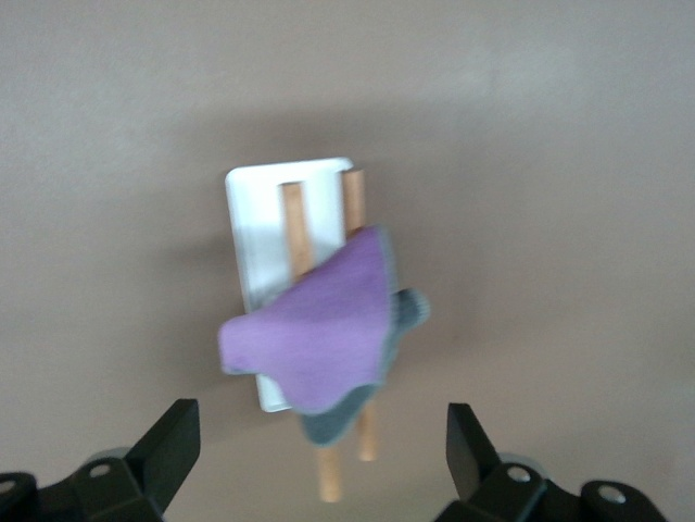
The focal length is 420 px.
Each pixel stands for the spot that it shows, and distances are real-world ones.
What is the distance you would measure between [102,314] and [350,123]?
0.267 meters

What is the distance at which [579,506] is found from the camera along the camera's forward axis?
0.324ft

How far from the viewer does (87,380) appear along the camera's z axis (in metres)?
0.368

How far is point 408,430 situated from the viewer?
0.488 m

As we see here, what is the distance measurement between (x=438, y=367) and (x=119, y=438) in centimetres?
32.9

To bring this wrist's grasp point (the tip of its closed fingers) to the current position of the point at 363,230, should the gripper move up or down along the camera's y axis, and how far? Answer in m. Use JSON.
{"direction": "up", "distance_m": 0.086}

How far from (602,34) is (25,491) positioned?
0.523 m

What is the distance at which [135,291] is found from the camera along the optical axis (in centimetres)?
35.7

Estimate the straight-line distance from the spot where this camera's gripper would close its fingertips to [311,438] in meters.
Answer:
0.151

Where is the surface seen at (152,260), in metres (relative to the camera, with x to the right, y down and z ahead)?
(-0.167, -0.004, 0.353)

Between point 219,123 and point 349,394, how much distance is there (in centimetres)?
23.4

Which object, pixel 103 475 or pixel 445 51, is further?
pixel 445 51

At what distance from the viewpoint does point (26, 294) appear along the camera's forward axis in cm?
33.4

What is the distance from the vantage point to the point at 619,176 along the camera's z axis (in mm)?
462

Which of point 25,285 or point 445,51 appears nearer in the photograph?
point 25,285

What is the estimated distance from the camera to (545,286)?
479 millimetres

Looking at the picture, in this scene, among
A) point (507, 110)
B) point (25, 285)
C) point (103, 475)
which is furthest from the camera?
point (507, 110)

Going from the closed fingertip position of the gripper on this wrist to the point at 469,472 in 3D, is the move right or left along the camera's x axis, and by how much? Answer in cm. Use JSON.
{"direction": "right", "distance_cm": 4.5}

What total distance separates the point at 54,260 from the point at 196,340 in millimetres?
130

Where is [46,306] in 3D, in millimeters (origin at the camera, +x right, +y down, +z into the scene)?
(-249, 33, 341)

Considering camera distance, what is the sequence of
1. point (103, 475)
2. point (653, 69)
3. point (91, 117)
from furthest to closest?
point (653, 69)
point (91, 117)
point (103, 475)

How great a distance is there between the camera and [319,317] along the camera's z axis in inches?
10.08

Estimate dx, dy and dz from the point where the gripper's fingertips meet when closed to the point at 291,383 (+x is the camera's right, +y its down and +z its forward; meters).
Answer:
(-0.028, 0.014, 0.110)

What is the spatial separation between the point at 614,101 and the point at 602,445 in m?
0.464

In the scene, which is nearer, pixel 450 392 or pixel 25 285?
pixel 25 285

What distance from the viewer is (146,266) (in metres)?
0.353

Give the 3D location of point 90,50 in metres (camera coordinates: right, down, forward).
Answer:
(-0.186, -0.154, 0.298)
